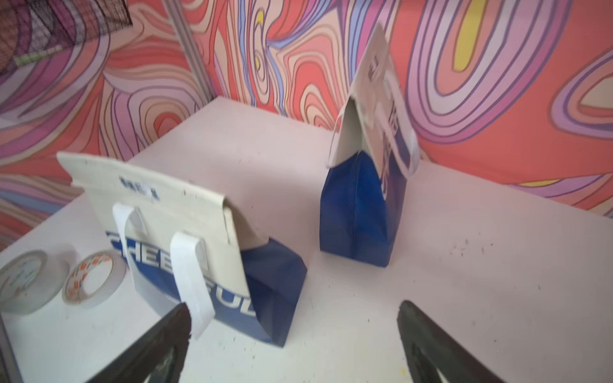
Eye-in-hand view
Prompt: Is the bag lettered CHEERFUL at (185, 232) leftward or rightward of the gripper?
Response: Left

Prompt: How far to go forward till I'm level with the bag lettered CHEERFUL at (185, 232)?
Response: 0.080 metres

